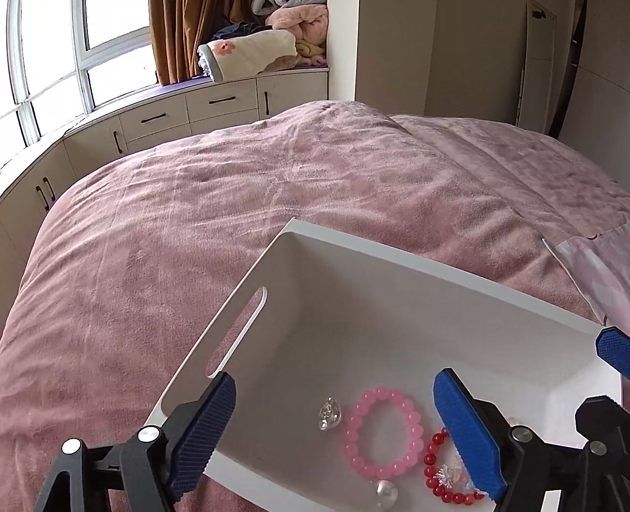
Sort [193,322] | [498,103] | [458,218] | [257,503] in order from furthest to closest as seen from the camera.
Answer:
[498,103], [458,218], [193,322], [257,503]

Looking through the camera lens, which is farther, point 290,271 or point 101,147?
point 101,147

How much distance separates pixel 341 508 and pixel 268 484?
4.07 inches

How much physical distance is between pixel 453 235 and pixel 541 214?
23.9 cm

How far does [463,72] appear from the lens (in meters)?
1.265

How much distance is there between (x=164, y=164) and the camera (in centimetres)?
51.8

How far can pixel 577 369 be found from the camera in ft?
0.535

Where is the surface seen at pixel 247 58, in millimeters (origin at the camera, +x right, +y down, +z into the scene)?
(-328, -958, 1176)

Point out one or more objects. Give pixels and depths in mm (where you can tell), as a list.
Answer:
- red bead bracelet [446,471]
- pink bead bracelet [383,433]
- white tray [421,267]: 194 mm
- pearl [386,491]: 165 mm

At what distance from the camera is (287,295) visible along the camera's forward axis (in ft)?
0.831

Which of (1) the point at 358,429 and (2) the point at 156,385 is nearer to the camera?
(1) the point at 358,429

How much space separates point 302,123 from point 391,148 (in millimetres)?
207

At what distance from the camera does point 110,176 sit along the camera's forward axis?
50.3 cm

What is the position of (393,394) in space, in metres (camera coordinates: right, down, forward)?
(0.065, 0.114, 0.222)

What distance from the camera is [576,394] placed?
0.160m

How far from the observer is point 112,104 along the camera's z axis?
1375 millimetres

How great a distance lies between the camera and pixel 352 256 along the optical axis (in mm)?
214

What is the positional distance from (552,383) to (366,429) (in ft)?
0.593
